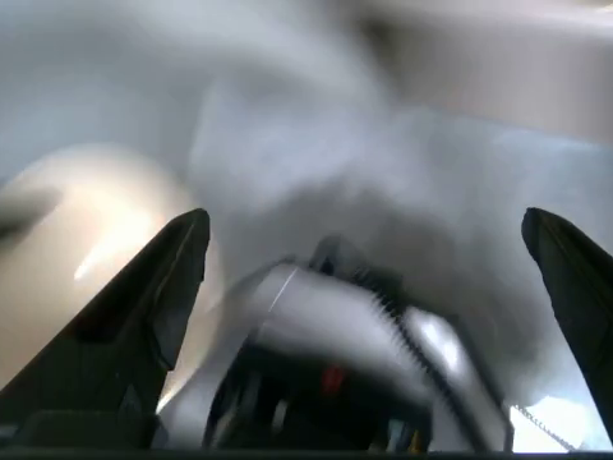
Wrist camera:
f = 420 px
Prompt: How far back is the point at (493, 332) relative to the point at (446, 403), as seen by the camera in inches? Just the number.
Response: 7

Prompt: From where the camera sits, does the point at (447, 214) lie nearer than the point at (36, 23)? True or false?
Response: false

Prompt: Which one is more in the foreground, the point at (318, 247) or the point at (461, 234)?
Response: point at (461, 234)

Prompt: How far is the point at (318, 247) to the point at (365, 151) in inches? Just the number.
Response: 8

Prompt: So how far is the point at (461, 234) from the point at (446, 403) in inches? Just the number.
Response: 12

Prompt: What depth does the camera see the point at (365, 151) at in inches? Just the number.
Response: 30

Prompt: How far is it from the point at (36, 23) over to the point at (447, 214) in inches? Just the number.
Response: 25

